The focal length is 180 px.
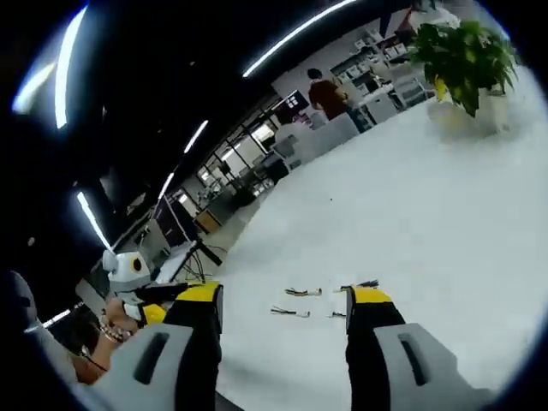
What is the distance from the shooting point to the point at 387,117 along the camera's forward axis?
7.183 feet

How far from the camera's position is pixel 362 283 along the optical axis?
10.46 inches

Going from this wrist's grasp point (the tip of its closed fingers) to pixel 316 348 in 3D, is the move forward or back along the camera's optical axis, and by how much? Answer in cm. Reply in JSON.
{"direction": "forward", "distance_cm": 8.5}

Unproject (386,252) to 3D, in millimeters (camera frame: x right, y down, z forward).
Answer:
(192, 80, 280)

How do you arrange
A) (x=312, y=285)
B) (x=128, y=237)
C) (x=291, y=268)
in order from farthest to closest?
(x=128, y=237) > (x=291, y=268) > (x=312, y=285)

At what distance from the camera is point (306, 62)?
12.608ft

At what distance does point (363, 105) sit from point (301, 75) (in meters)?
2.92

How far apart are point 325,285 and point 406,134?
653 millimetres

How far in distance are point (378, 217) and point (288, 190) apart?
0.65 metres

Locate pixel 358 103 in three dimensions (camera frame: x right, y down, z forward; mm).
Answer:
(1285, -1729, 2416)

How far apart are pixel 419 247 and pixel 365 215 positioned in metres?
0.18

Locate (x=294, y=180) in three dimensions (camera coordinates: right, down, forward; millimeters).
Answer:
(88, -167, 1072)

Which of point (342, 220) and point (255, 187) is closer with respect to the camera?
point (342, 220)

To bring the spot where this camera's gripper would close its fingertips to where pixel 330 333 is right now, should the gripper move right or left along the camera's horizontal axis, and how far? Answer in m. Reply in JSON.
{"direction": "right", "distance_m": 0.067}

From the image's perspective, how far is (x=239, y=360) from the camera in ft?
0.85

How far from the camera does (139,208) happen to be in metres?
4.17

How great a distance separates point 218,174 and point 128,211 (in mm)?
3050

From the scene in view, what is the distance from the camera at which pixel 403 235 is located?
27.6 centimetres

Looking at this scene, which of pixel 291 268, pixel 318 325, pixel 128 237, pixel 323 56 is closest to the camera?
pixel 318 325

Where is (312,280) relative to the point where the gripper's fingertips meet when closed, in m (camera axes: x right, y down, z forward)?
(0.055, 0.095, 0.224)

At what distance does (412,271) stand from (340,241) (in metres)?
0.20

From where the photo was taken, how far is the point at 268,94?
14.848 ft

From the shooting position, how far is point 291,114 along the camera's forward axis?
3162 millimetres

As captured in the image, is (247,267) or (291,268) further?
(247,267)

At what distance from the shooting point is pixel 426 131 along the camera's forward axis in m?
0.46

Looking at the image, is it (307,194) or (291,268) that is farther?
(307,194)

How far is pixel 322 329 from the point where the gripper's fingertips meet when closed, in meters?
0.19
